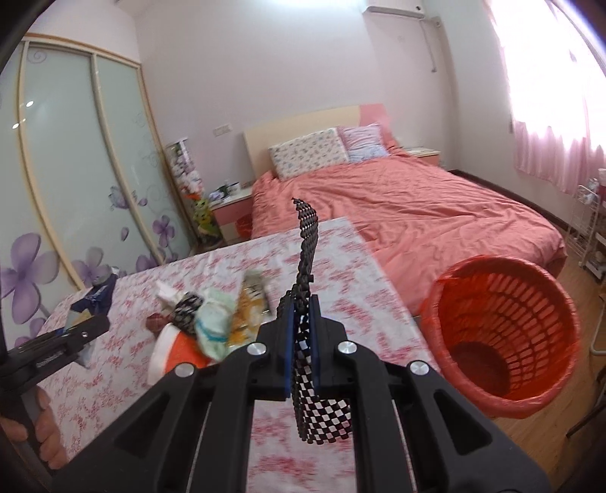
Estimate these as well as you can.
### Which has the larger depth value, point <377, 303> or point <178, 158>?
point <178, 158>

### In this picture, how far from the camera is point <478, 313> (centimetres)?
35

### Does the gap between the lens and point <380, 198> exceed 200 cm? (yes/no)
No

